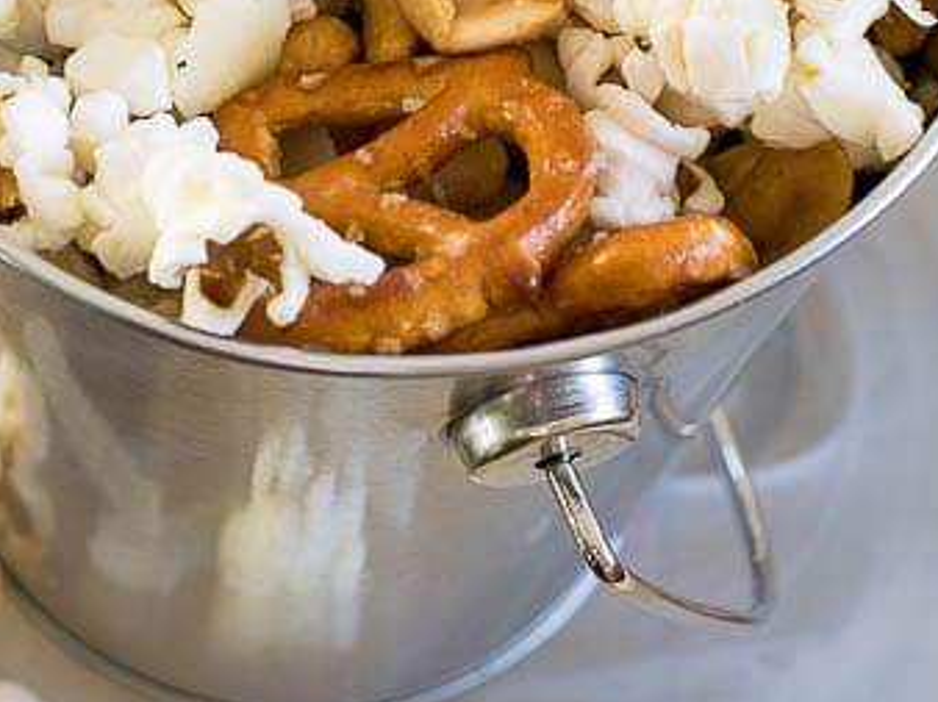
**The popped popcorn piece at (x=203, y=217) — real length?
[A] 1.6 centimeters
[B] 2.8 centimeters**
B

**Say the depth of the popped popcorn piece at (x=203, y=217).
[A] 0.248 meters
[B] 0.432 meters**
B

